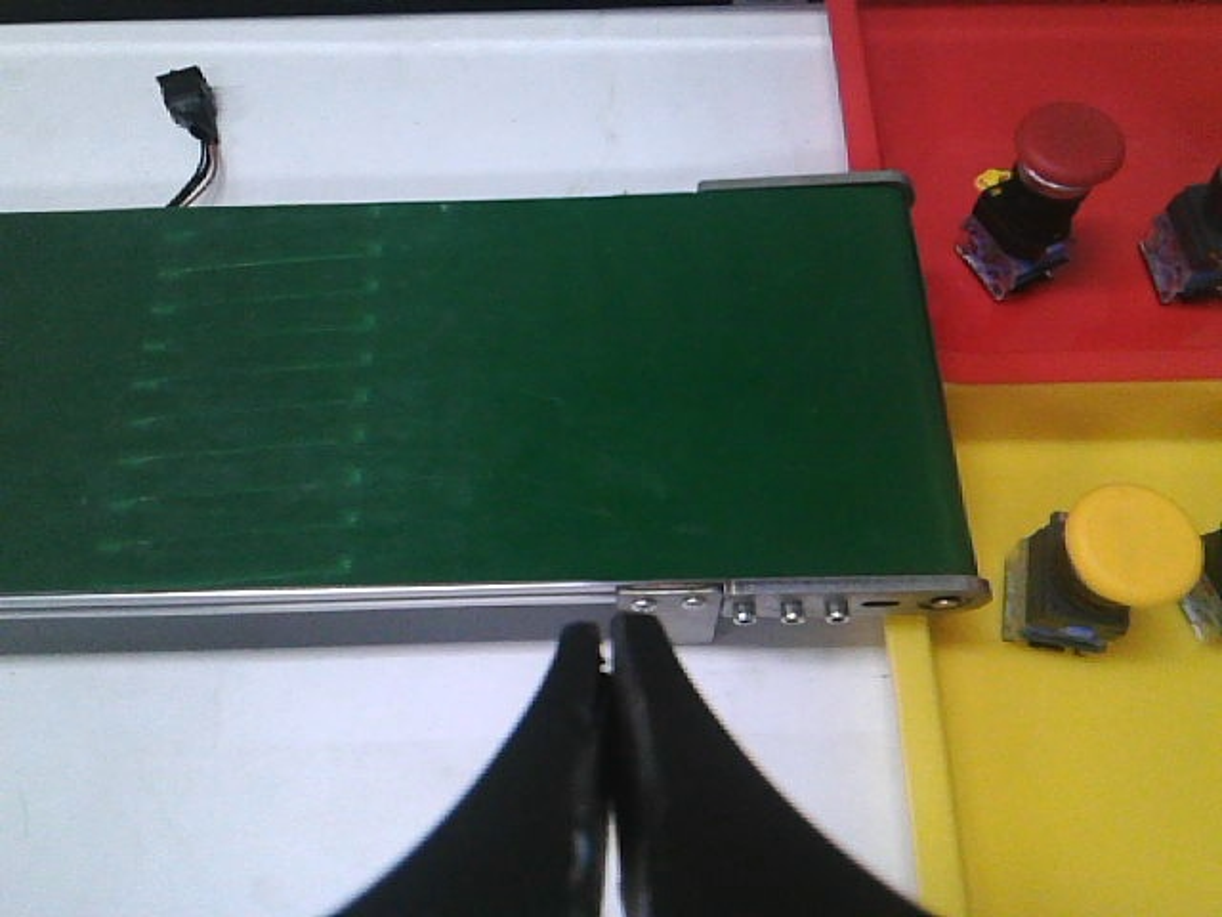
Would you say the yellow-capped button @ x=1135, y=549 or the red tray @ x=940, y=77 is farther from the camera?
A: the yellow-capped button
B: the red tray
B
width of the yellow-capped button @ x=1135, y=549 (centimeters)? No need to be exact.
4 centimeters
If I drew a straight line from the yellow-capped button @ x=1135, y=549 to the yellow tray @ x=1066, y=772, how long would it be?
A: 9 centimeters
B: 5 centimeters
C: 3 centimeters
A
